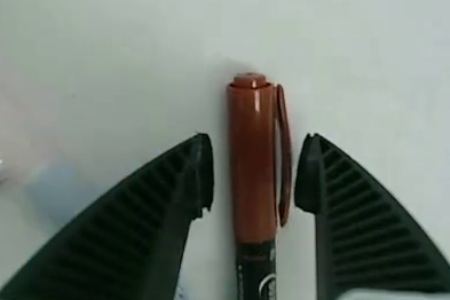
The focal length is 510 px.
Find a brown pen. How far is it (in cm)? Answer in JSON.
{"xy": [257, 104], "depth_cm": 13.3}
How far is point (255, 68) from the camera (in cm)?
13.9
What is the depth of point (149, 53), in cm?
13.8
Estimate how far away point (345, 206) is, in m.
0.109
